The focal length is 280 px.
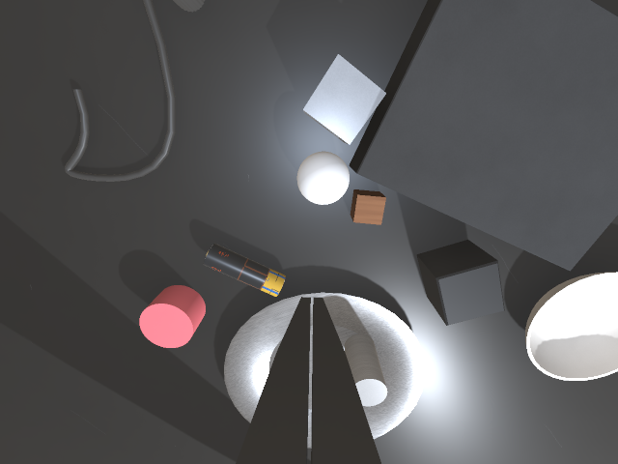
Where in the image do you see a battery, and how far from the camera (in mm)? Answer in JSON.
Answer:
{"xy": [244, 270], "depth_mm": 244}

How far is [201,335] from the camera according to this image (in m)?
0.292

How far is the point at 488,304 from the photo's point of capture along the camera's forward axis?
0.724 ft

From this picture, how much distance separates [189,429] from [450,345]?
1.032 feet

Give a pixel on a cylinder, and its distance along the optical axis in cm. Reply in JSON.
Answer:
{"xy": [366, 369], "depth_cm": 23.8}

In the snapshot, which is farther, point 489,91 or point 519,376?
point 519,376

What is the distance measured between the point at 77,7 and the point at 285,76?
151 millimetres

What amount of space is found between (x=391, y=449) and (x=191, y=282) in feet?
1.015

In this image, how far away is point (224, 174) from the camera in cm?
23.6

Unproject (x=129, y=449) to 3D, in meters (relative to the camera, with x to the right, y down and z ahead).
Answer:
(-0.222, 0.269, 0.352)

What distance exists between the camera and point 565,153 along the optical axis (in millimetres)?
182

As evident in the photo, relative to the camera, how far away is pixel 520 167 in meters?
0.186

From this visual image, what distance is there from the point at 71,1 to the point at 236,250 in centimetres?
21.3

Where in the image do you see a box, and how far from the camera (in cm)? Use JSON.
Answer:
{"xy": [505, 121], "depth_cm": 17.6}

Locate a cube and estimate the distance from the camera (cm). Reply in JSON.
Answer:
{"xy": [367, 207], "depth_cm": 22.1}

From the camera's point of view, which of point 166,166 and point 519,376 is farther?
point 519,376

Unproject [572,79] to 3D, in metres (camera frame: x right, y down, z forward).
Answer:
(0.156, -0.090, 0.168)

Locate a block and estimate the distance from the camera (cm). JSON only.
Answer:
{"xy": [344, 101], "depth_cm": 18.1}

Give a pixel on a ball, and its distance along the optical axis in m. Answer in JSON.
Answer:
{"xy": [323, 178], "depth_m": 0.197}

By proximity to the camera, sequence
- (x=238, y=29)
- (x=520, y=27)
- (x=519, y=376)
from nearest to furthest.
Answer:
(x=520, y=27) < (x=238, y=29) < (x=519, y=376)

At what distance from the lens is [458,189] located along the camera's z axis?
191 mm

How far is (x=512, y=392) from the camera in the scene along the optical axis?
31.0 centimetres

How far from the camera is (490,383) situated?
0.306 metres
